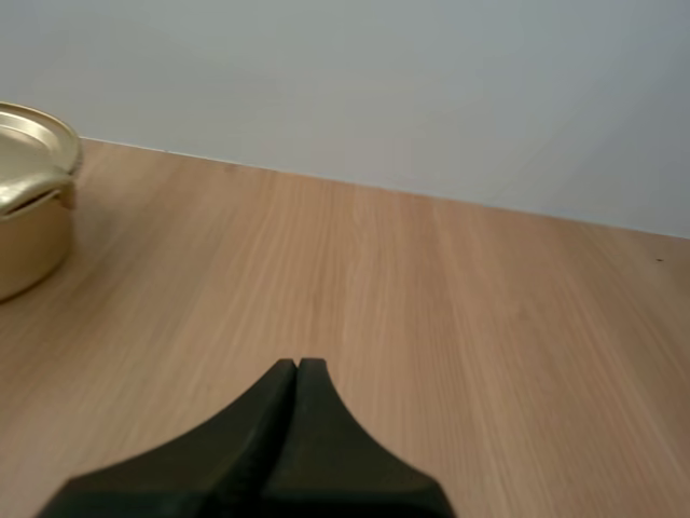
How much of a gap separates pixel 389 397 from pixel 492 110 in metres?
0.291

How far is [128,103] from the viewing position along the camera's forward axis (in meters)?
0.410

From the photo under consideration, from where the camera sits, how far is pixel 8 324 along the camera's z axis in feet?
0.812

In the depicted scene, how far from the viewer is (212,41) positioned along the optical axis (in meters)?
0.370

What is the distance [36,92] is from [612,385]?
0.567m

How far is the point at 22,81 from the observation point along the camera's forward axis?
401 mm

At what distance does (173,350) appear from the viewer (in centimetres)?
25.3

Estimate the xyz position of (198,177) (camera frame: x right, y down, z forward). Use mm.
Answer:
(-145, -84, 406)

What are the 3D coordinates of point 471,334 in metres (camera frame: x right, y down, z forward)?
(0.091, 0.052, 0.306)

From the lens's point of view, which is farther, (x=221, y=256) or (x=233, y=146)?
(x=233, y=146)

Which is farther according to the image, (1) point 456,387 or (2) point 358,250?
(2) point 358,250

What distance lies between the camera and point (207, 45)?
1.221ft

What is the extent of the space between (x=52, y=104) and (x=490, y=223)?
1.506 ft

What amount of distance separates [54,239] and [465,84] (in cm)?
35.2

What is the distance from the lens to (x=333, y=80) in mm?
387

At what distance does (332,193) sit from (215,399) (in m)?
0.249

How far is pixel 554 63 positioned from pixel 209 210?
33.3 cm

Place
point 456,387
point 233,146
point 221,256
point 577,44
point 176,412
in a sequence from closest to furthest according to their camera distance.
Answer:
point 176,412 < point 456,387 < point 221,256 < point 577,44 < point 233,146

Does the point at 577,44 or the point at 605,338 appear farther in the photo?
the point at 577,44

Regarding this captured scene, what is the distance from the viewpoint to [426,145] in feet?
1.385

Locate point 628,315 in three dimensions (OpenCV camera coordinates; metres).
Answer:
(0.240, 0.045, 0.354)

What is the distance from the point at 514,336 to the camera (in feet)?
1.023

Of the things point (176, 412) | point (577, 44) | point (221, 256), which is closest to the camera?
point (176, 412)
